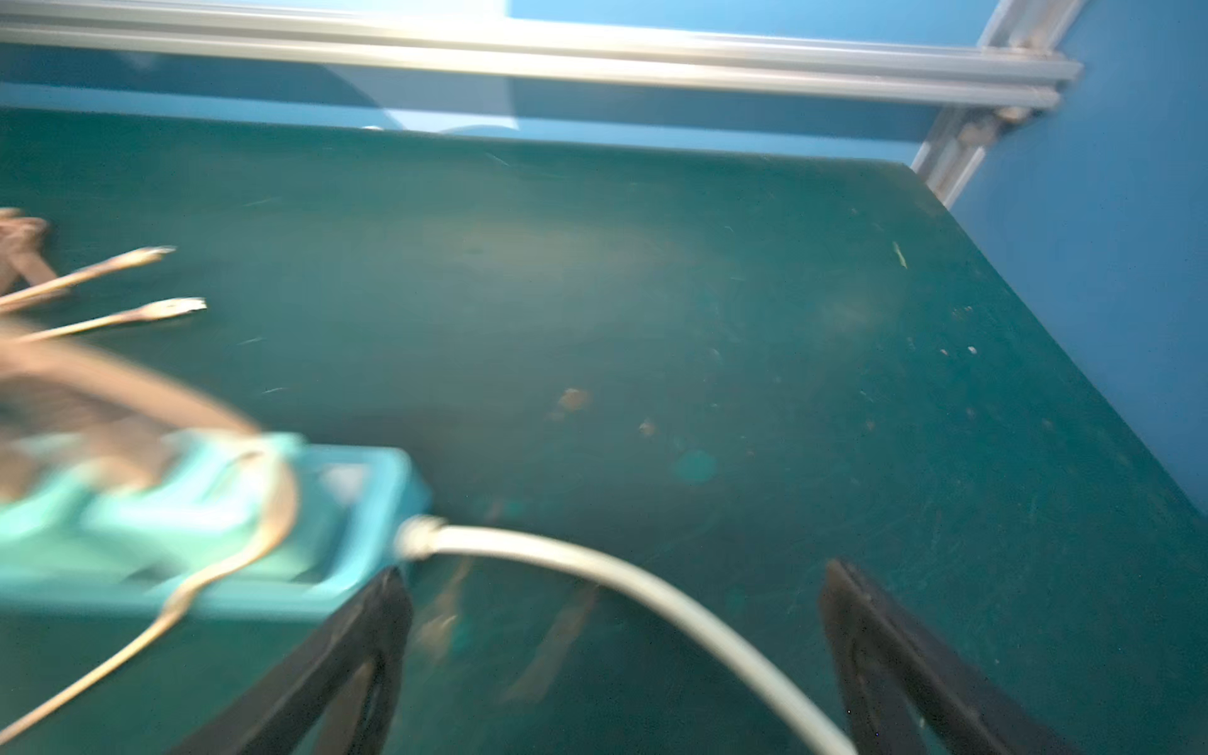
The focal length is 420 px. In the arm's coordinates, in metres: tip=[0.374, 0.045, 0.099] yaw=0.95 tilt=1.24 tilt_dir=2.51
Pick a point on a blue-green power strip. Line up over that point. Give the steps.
Blue-green power strip: pixel (194, 523)
Going straight down, the gripper lands at: (595, 674)
Error right in the image ≈ -0.113 m
Error up in the image ≈ 0.019 m
Image right, in the arm's axes = (cos(yaw), sin(yaw)) = (cos(0.95), sin(0.95)) = (0.582, 0.813)
Image up, in the arm's axes = (-sin(yaw), cos(yaw)) = (-0.813, 0.582)
Move = error right × image right + error up × image up = -0.113 × (0.582, 0.813) + 0.019 × (-0.813, 0.582) = (-0.081, -0.081) m
Target = tip + move = (0.374, 0.045) + (-0.081, -0.081) = (0.293, -0.036) m
Length of the move = √((-0.081)² + (-0.081)²) = 0.115 m
Already lined up (within 0.02 m)? 0.115 ≥ 0.02, so no
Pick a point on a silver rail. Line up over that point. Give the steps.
Silver rail: pixel (524, 51)
Going straight down, the gripper lands at: (595, 674)
Error right in the image ≈ -0.073 m
Error up in the image ≈ 0.383 m
Image right, in the arm's axes = (cos(yaw), sin(yaw)) = (cos(0.95), sin(0.95)) = (0.582, 0.813)
Image up, in the arm's axes = (-sin(yaw), cos(yaw)) = (-0.813, 0.582)
Move = error right × image right + error up × image up = -0.073 × (0.582, 0.813) + 0.383 × (-0.813, 0.582) = (-0.354, 0.164) m
Target = tip + move = (0.374, 0.045) + (-0.354, 0.164) = (0.020, 0.209) m
Length of the move = √((-0.354)² + 0.164²) = 0.390 m
Already lined up (within 0.02 m)? 0.390 ≥ 0.02, so no
